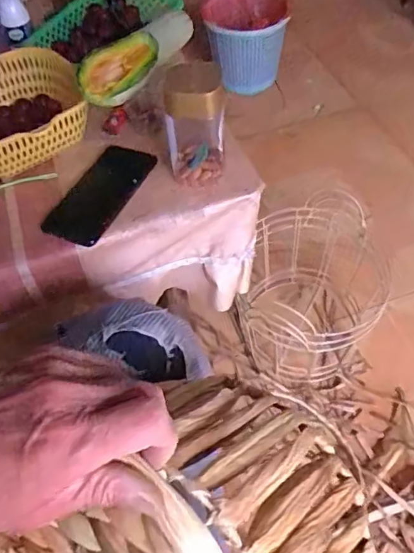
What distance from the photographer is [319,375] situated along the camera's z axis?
3.026ft

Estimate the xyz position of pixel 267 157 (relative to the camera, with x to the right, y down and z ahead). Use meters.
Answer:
(0.168, -0.335, 1.377)

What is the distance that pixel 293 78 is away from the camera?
136.1 cm

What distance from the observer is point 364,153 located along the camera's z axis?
1.256 metres

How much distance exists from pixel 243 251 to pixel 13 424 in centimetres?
45.9

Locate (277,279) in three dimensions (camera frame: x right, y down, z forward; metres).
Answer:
(0.145, 0.002, 1.033)

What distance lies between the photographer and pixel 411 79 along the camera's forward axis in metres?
1.516

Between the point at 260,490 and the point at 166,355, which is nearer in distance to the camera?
the point at 260,490

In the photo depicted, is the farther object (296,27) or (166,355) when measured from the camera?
(296,27)

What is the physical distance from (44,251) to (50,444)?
379mm

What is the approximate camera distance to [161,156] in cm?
65.7

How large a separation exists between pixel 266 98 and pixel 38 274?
3.451 ft

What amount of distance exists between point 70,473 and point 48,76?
0.631 metres

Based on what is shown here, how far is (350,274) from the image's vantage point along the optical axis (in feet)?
3.262

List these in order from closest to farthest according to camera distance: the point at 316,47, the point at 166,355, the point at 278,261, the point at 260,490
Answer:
1. the point at 260,490
2. the point at 166,355
3. the point at 278,261
4. the point at 316,47

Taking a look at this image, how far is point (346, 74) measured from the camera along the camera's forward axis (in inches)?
53.11

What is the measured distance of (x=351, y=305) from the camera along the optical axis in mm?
988

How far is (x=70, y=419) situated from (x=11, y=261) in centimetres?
37.8

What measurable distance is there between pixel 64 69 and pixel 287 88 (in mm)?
844

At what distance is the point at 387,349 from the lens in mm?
951

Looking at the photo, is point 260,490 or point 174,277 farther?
point 174,277

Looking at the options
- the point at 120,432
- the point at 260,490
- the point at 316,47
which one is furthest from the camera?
the point at 316,47

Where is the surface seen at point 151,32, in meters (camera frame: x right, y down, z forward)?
(-0.071, -0.312, 0.622)
